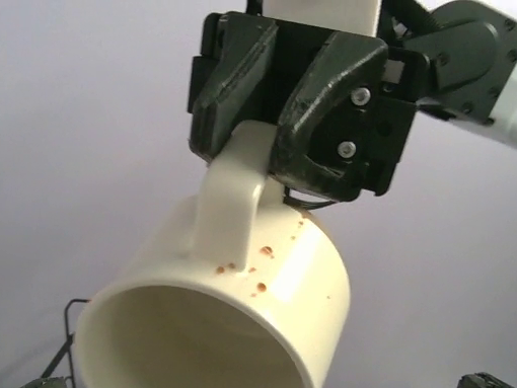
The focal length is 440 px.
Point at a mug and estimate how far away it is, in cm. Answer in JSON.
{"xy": [210, 329], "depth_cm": 20.4}
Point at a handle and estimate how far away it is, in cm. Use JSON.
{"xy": [239, 187], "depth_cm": 12.4}
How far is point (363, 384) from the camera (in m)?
0.726
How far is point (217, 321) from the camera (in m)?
0.203
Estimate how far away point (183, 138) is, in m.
0.587
